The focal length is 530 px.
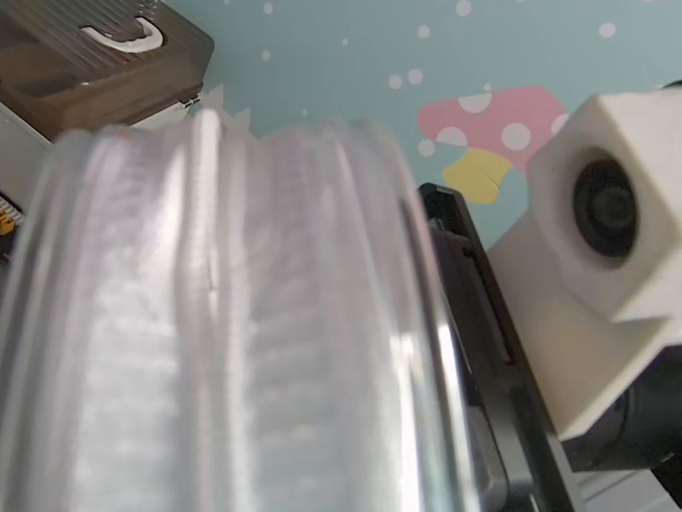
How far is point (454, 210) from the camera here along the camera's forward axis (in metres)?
0.185

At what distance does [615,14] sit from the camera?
24.14 inches

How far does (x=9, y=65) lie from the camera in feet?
1.716

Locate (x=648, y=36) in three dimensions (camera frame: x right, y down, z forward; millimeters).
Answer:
(320, -223, 612)

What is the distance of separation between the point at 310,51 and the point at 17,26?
394 mm

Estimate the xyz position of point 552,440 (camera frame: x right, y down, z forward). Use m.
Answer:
(0.045, 0.037, 0.138)

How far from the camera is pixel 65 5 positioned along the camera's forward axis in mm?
592

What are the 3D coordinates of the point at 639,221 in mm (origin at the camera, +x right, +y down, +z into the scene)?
(51, -7, 106)

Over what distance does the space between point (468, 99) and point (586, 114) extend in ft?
2.015

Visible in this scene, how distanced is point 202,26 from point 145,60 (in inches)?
8.25

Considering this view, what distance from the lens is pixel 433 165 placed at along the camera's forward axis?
0.744 m

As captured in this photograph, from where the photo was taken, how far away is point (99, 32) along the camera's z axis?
597 millimetres

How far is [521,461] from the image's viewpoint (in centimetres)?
14.0

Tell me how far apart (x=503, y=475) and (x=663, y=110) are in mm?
80

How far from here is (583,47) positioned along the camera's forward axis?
0.634 metres

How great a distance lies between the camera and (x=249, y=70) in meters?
0.792
